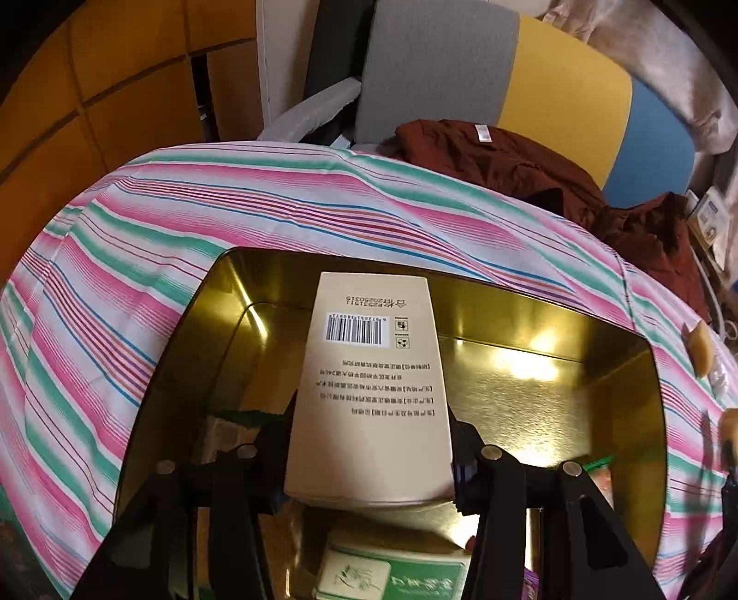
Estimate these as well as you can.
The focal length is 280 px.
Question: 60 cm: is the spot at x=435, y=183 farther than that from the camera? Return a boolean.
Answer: false

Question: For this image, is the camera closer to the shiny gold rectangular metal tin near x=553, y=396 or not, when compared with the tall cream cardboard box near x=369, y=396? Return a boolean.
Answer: false

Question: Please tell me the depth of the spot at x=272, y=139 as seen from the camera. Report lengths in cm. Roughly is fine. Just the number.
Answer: 35

